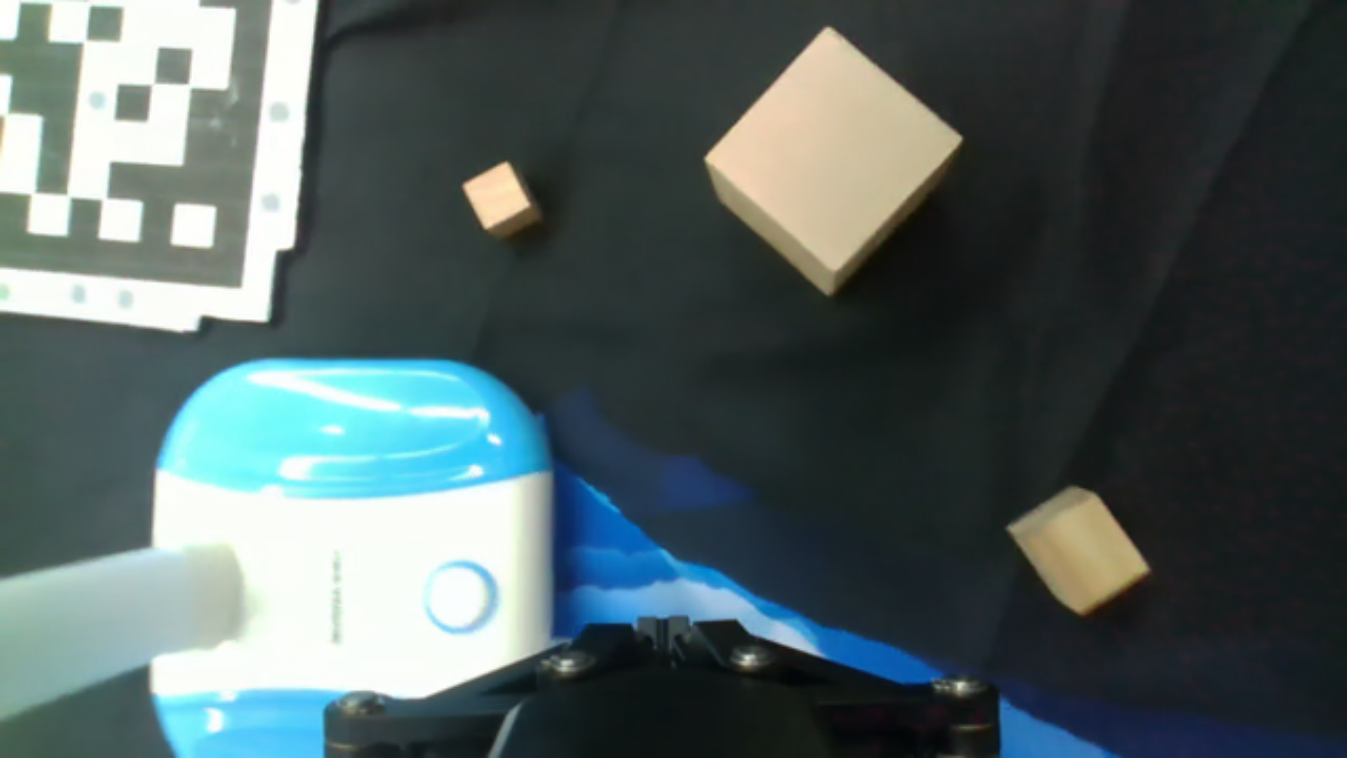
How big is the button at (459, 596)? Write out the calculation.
Real span ≈ 2.6 cm
Edges: (424, 596), (495, 596)
Apparent span = 495 − 424 = 71 px
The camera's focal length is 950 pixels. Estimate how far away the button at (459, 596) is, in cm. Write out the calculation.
Depth = focal length × real span / apparent span = 950 × 2.6 / 71 = 34.8 cm
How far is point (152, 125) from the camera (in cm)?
40.8
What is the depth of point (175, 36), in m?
0.41
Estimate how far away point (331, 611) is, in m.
0.36
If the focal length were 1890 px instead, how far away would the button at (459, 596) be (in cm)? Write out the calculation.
Depth = focal length × real span / apparent span = 1890 × 2.6 / 71 = 69.2 cm
